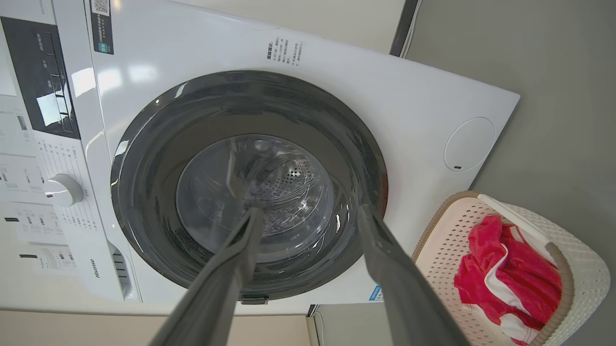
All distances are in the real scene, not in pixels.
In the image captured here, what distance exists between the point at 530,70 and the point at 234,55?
493 millimetres

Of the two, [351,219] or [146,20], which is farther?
[351,219]

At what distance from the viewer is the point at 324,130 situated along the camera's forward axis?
13.88 inches

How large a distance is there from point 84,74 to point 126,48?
8.0 centimetres

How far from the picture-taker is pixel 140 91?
1.069ft

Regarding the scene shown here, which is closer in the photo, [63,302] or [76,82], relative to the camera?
[76,82]

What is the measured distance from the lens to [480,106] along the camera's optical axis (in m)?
0.364

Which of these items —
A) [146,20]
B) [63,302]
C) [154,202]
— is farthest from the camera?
[63,302]

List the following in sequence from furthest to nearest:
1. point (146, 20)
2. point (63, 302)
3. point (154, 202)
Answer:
point (63, 302)
point (154, 202)
point (146, 20)

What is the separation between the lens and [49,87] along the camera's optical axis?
1.070 feet

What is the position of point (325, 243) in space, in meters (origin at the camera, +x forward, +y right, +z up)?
(0.506, 0.039, -0.153)

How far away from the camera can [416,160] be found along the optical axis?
15.96 inches

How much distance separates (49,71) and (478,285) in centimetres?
76.5

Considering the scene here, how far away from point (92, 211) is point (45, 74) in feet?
0.800

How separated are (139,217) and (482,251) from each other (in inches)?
22.77

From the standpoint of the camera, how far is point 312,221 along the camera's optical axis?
0.508m

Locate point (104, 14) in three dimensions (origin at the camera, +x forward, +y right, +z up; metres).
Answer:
(0.281, -0.254, 0.199)

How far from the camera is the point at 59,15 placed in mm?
281

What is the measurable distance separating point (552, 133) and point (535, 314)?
0.892ft

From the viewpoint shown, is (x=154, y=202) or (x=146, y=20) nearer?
(x=146, y=20)

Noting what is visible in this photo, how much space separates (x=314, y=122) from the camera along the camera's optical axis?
345 millimetres

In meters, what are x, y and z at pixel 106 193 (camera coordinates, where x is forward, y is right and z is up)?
(0.409, -0.355, -0.038)

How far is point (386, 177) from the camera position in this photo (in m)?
0.394
